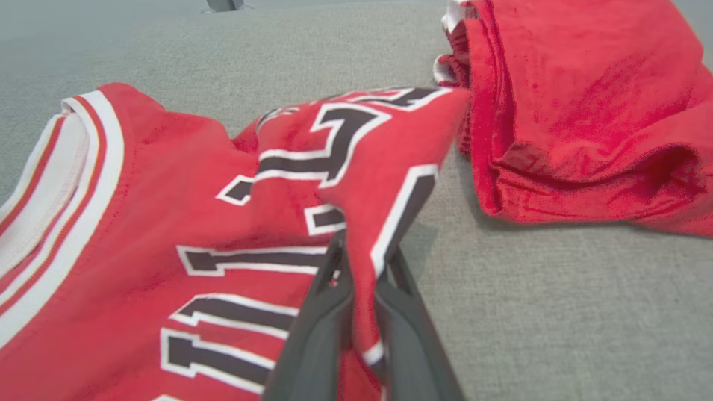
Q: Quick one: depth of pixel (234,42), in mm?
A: The camera is 311 mm from pixel (234,42).
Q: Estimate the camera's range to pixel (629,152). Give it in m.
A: About 0.158 m.
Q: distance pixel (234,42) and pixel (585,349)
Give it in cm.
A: Around 32.0 cm, point to point.
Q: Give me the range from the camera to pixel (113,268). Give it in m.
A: 0.145 m from the camera.
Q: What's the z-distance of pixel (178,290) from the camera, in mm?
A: I'd say 141 mm.
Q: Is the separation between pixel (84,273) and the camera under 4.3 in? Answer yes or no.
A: no
